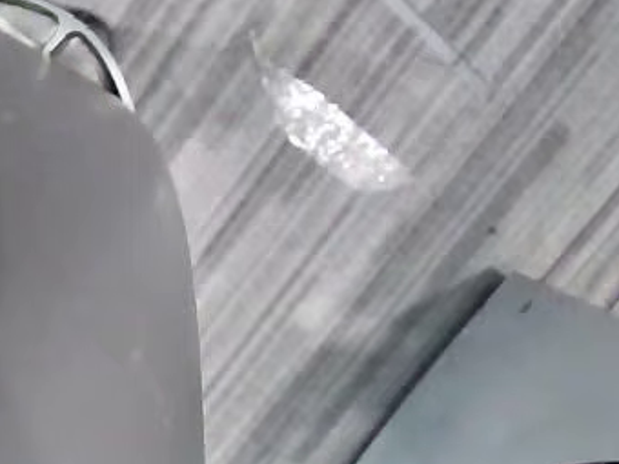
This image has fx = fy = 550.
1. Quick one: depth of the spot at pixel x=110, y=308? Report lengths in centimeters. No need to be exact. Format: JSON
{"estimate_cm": 7}
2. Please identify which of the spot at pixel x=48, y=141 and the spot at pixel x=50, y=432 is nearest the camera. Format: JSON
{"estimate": "spot at pixel x=50, y=432"}
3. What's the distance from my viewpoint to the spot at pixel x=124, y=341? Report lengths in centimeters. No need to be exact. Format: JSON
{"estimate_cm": 7}
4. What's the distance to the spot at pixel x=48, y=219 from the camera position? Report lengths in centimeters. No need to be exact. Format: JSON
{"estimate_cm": 7}
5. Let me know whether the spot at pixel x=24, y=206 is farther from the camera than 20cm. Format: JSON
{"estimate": false}
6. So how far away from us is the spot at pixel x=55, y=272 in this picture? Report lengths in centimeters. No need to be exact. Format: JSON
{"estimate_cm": 6}
